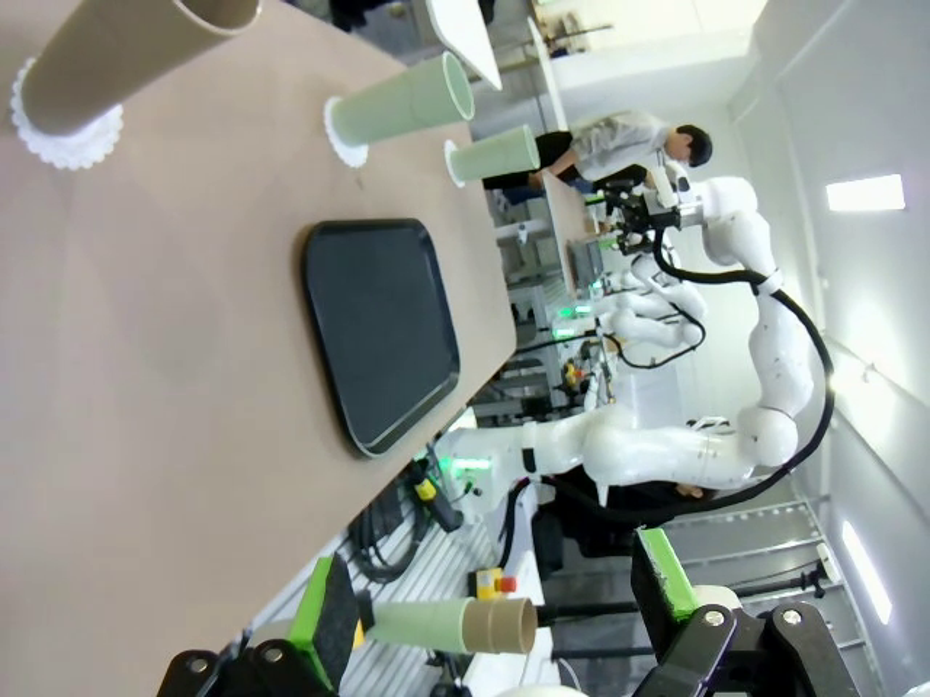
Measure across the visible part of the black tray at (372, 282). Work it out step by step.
True size ≈ 26.2 cm
Edge pixels: (357, 221), (408, 430)
Apparent size = √((408 - 357)² + (430 - 221)²) = 215 px
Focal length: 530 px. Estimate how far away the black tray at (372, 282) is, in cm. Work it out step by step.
Distance from the camera = focal length × true size / apparent size = 530 × 26.2 / 215 = 64.6 cm
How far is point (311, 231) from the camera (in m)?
0.51
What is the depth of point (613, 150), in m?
2.33
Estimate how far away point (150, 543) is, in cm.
29.6
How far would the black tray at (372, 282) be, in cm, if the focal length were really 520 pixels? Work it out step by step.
Distance from the camera = focal length × true size / apparent size = 520 × 26.2 / 215 = 63.4 cm
